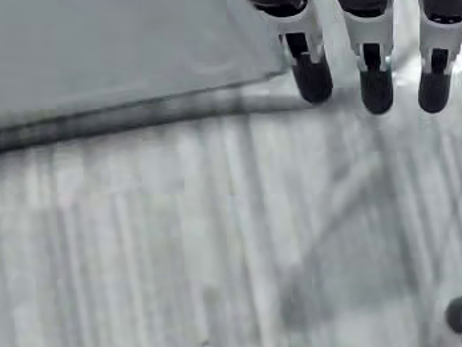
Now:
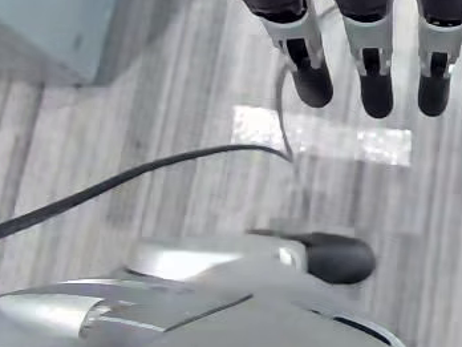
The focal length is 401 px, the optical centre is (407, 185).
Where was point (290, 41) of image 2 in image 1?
on the gripper
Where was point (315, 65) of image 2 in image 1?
on the gripper
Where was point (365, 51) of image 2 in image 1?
on the gripper
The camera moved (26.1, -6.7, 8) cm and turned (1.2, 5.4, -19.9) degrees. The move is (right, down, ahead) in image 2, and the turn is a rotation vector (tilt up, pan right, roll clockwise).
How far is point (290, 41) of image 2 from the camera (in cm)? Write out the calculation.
Match in image 1: it moves with the camera, so can't triangulate
Estimated depth: about 13.7 cm
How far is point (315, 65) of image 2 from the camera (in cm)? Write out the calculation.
Match in image 1: it moves with the camera, so can't triangulate
Estimated depth: about 15.3 cm
